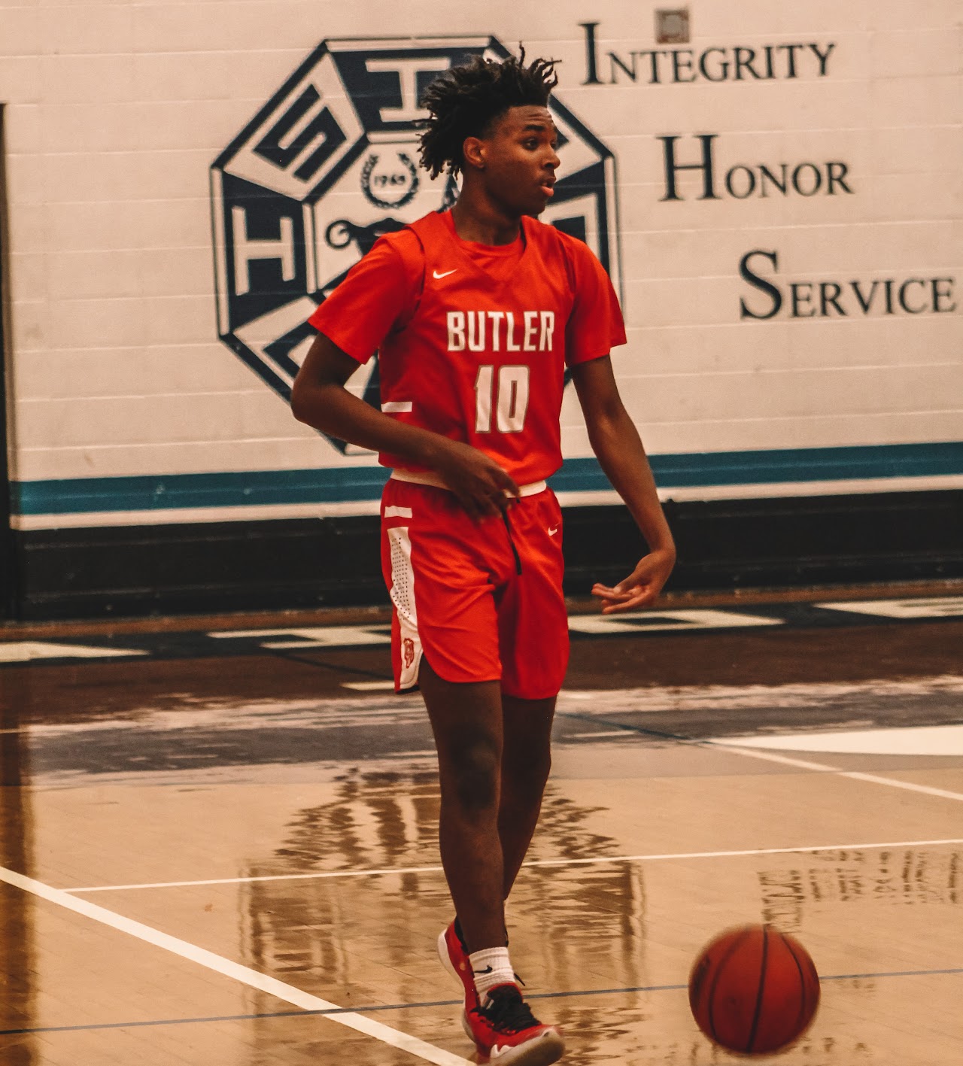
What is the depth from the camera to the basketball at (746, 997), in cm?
915.6
